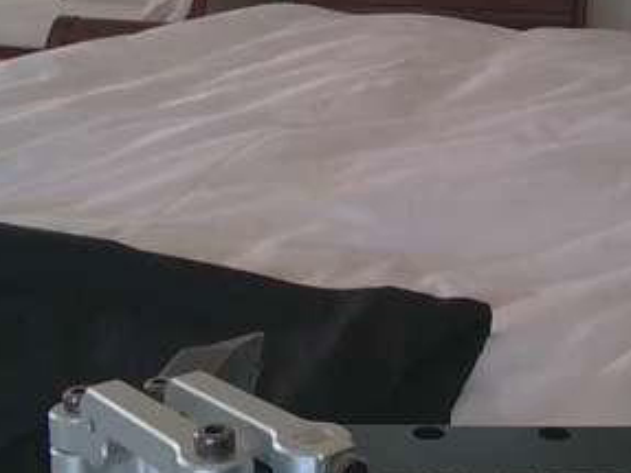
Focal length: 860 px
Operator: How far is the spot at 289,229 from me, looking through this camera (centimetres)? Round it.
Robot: Looks like 61 cm.
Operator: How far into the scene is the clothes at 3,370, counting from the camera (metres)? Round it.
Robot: Around 0.45 m.
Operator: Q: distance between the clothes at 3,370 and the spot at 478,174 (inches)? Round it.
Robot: Around 16 in.
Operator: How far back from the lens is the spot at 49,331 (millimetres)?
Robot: About 483 mm.
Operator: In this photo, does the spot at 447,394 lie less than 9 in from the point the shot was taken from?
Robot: no
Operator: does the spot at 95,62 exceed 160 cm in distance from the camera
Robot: no
